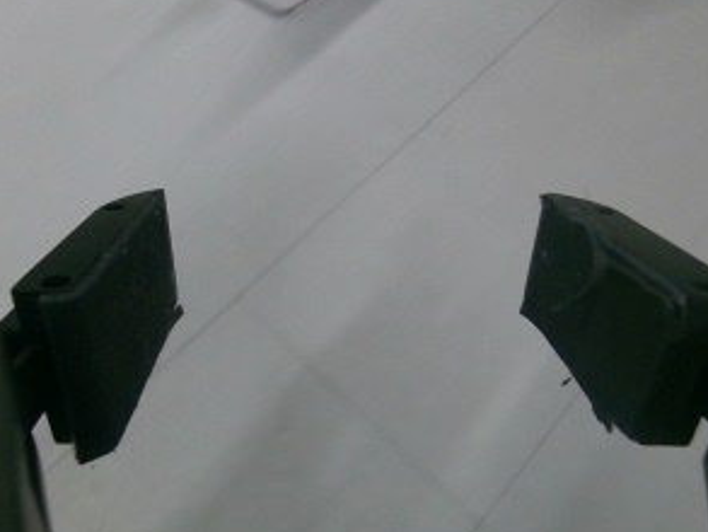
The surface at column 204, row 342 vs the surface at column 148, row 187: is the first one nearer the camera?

yes

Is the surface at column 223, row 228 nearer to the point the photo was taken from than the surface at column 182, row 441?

no

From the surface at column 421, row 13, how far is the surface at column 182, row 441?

187 millimetres

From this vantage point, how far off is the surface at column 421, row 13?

220 millimetres

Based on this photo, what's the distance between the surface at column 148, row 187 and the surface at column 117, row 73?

64 millimetres

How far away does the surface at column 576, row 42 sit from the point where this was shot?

208 millimetres

